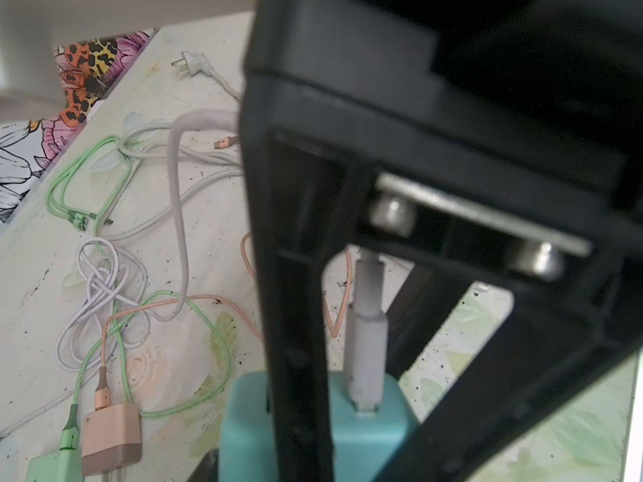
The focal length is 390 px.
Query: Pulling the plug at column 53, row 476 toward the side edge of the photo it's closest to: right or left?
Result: left
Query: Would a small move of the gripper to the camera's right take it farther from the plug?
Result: yes
